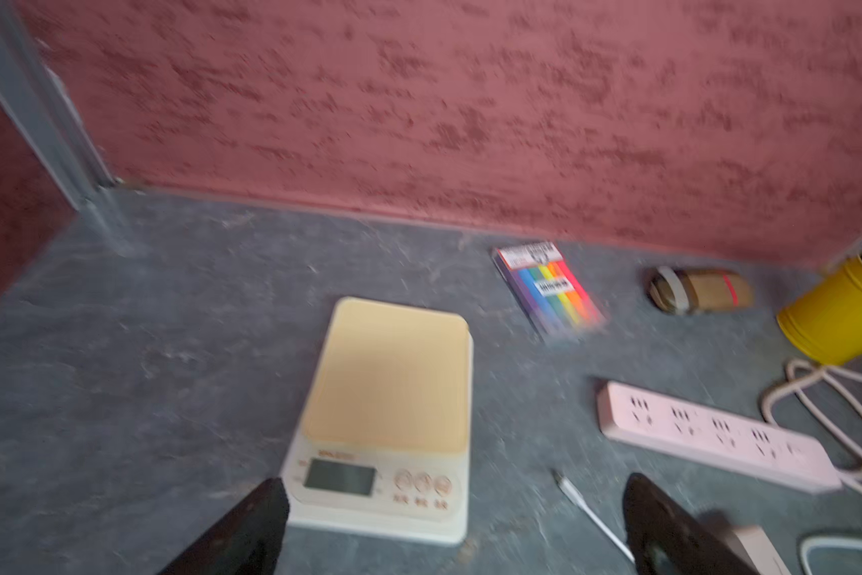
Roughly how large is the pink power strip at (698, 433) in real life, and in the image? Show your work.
True size ≈ 23.8 cm
Edges: (598, 406), (836, 471)
Apparent size = √((836 − 598)² + (471 − 406)²) = 247 px
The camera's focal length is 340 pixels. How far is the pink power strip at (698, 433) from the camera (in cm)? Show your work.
Distance from the camera = focal length × true size / apparent size = 340 × 23.8 / 247 = 32.8 cm
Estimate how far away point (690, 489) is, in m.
0.318
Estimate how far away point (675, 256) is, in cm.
54.8
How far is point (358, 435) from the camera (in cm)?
25.0
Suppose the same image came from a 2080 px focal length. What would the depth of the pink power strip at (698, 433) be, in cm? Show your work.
Distance from the camera = focal length × true size / apparent size = 2080 × 23.8 / 247 = 200.4 cm
